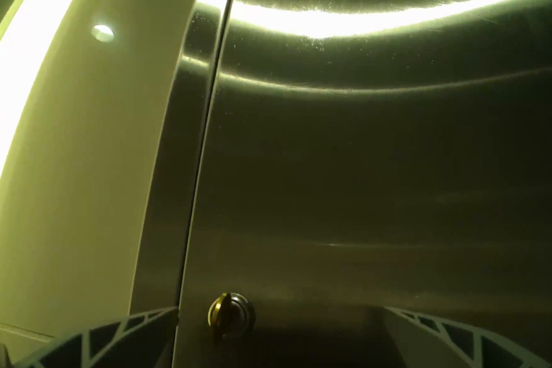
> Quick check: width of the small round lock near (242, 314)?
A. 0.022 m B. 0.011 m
A
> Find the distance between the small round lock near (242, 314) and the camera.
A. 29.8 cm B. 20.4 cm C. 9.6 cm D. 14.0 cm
D
